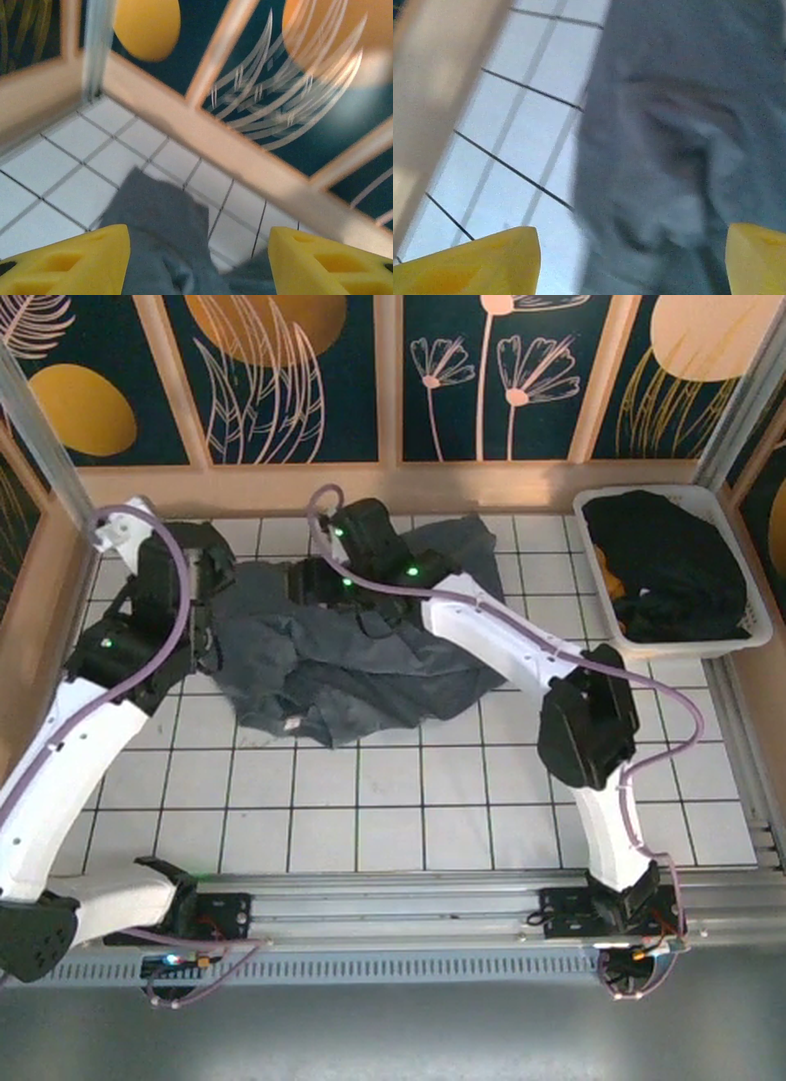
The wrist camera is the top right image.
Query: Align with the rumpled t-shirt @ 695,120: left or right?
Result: I'd say right.
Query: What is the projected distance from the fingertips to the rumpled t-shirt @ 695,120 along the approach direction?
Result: 8.3 inches or so.
